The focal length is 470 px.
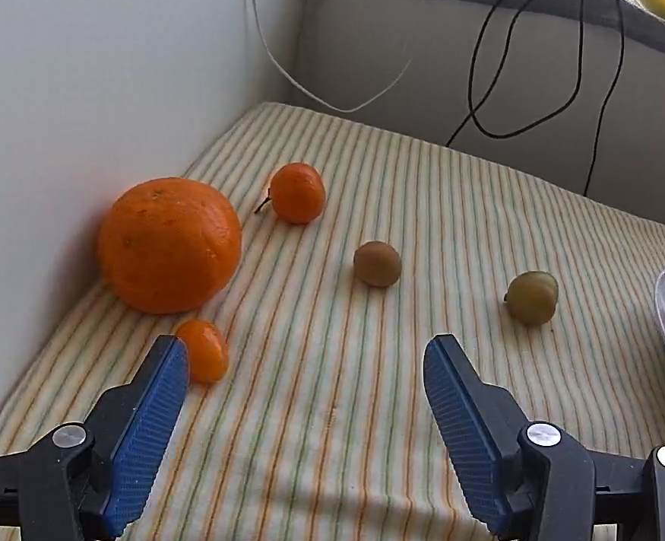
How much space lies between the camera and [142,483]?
0.253 feet

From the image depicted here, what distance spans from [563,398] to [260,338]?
0.16 metres

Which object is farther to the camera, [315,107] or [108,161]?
[315,107]

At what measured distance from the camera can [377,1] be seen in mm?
453

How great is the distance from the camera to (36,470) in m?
0.06

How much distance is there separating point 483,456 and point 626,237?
1.248ft

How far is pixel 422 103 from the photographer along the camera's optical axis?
50.2 centimetres

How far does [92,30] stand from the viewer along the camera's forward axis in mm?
156

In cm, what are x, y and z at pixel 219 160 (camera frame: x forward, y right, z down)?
(32.6, -8.2, -7.9)

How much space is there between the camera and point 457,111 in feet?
1.63

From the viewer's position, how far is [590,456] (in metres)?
0.07

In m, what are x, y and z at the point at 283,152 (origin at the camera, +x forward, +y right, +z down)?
(0.348, -0.037, -0.089)

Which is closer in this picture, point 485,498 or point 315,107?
point 485,498

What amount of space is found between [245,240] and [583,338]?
0.720 ft

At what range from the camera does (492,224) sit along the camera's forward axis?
333 mm

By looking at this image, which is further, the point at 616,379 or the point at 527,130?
the point at 527,130

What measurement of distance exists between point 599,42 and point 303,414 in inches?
19.51

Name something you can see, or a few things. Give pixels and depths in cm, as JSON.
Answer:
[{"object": "stemmed tangerine", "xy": [297, 192], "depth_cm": 27.5}, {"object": "small tangerine", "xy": [204, 350], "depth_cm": 19.1}, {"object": "greenish plum", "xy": [533, 297], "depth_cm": 25.6}, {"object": "brown kiwi", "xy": [377, 262], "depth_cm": 25.8}, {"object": "striped cloth", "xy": [316, 516], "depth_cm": 16.1}]
